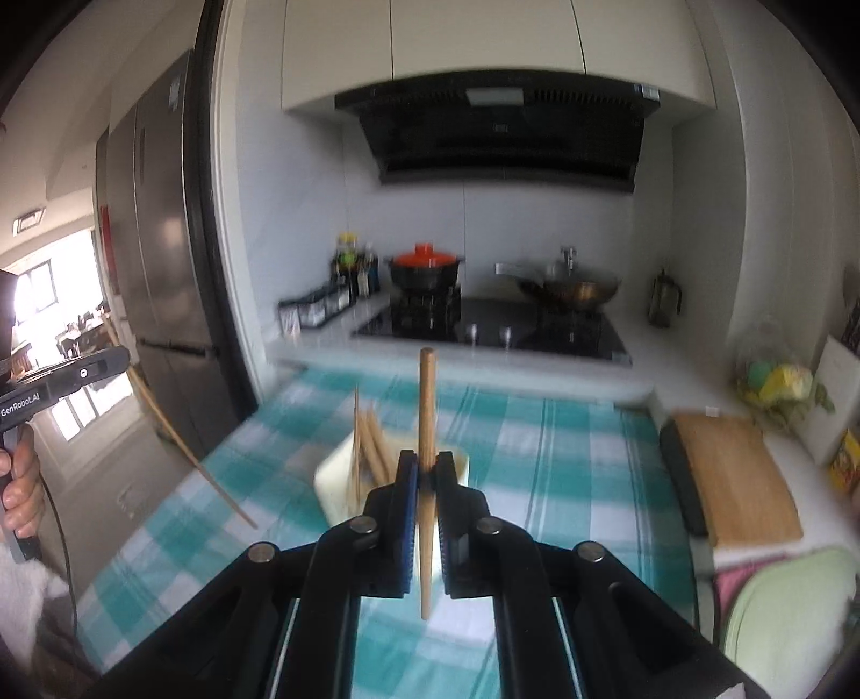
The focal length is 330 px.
> The wok at (563, 285) sits toward which compass direction, east or west, if this photo was taken with the camera level and looking south?
west
> Should a rope on the grey fridge at (162, 241) be pulled rightwards to centre it in the frame?
yes
> Would cropping away the left half of the photo leave the part of the grey fridge at (162, 241) in it?
no
